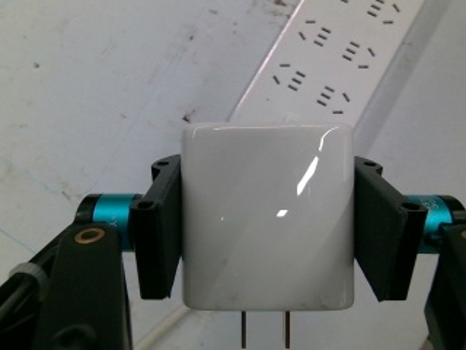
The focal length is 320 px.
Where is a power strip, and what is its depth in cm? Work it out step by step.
Location: (319, 76)
Edges: (281, 35), (375, 87)
Span in pixels = √((375 − 281)² + (87 − 35)²) = 107 px
Physical span ≈ 8.5 cm
Distance = focal length × physical span / span in pixels = 320 × 8.5 / 107 = 25.4 cm
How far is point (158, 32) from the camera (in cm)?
29.2
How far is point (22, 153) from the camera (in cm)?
28.6
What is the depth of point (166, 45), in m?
0.289
